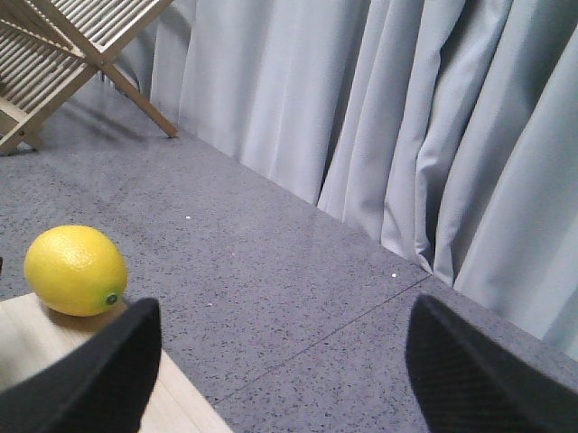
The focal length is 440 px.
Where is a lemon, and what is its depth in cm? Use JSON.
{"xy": [75, 268], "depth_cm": 32.1}
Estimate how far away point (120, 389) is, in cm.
8.9
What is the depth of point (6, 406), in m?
0.069
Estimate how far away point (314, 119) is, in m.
0.642
